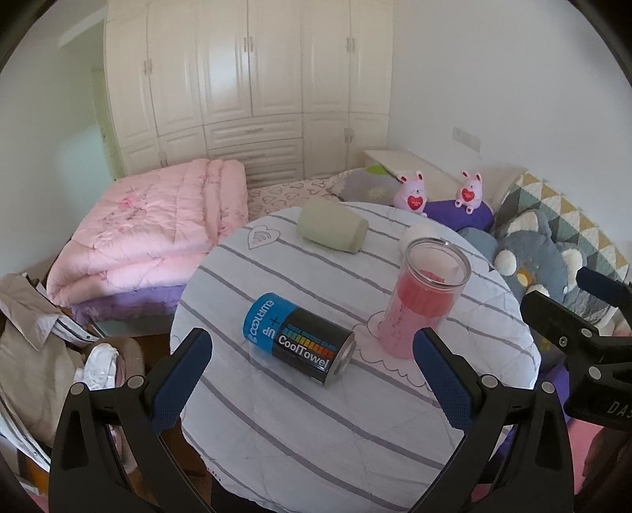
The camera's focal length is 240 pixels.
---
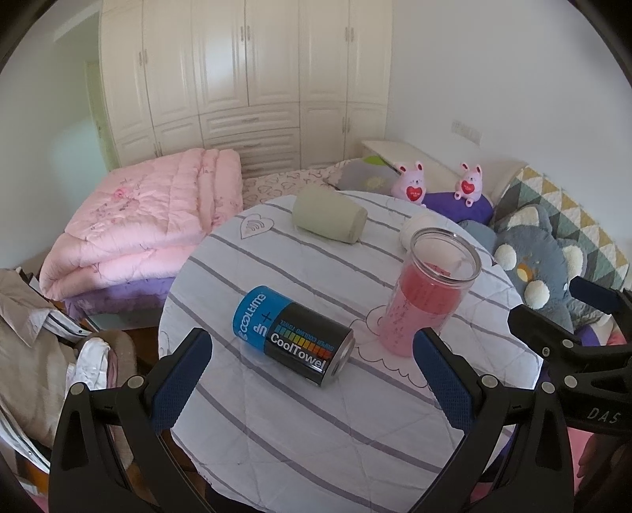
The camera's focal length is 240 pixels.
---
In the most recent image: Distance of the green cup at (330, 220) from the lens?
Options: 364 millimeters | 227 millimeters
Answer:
364 millimeters
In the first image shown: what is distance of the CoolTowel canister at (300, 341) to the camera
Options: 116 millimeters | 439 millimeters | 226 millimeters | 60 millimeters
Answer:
226 millimeters
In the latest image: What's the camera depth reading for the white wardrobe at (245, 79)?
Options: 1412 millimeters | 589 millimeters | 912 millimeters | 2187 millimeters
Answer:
1412 millimeters
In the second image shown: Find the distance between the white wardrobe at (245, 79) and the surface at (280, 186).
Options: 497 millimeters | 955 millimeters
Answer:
955 millimeters
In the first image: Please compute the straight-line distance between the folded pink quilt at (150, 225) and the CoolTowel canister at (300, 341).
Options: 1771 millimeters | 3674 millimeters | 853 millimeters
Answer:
853 millimeters
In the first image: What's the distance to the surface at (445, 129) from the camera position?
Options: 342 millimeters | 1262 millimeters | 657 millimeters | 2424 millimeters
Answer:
1262 millimeters
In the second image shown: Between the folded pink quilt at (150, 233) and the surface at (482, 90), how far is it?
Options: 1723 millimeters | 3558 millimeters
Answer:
1723 millimeters
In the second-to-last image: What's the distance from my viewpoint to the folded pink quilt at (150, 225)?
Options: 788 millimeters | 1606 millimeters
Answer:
788 millimeters
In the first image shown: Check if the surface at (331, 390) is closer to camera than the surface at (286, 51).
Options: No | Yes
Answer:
Yes
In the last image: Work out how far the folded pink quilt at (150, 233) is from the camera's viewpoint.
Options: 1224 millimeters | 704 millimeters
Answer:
704 millimeters
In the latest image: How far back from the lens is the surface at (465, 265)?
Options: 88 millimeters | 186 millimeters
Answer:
186 millimeters
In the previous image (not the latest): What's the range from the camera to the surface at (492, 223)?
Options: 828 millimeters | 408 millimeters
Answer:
828 millimeters
